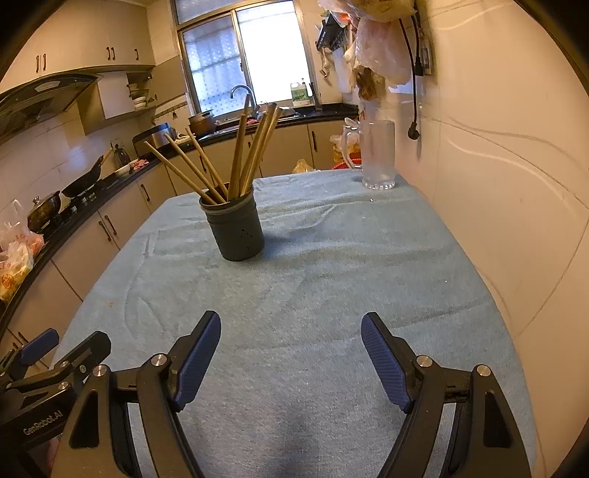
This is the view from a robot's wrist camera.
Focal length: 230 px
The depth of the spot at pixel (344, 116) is 1.20 m.
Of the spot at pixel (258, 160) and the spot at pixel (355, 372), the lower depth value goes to the spot at pixel (355, 372).
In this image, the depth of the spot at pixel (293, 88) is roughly 1.53 m.
